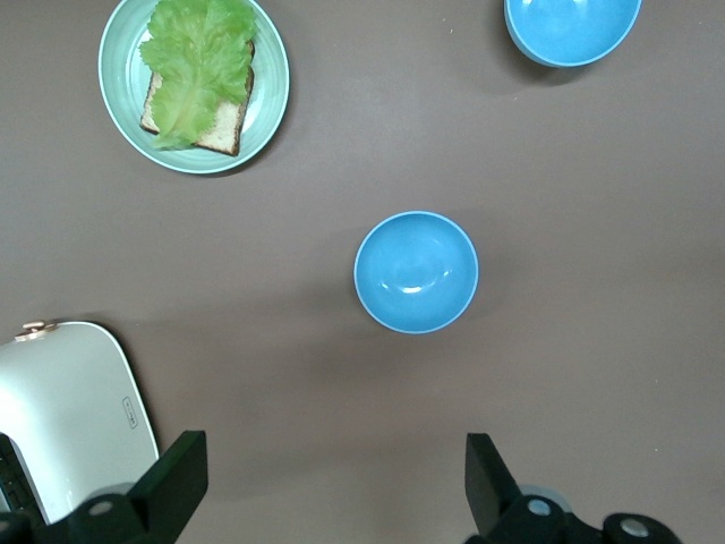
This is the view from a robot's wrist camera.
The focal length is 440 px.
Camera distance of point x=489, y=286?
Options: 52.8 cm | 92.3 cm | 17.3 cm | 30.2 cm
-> 52.8 cm
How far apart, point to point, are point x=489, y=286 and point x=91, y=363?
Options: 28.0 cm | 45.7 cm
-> 45.7 cm
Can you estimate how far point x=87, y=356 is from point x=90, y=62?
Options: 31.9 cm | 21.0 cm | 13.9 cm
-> 31.9 cm
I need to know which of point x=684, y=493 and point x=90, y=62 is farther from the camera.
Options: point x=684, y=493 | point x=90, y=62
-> point x=684, y=493
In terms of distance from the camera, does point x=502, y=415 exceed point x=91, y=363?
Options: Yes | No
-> Yes
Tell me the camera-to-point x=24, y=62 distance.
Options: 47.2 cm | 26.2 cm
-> 47.2 cm
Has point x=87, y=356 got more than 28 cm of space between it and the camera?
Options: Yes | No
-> Yes
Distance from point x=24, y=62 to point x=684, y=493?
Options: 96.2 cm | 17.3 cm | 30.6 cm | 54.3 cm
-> 96.2 cm
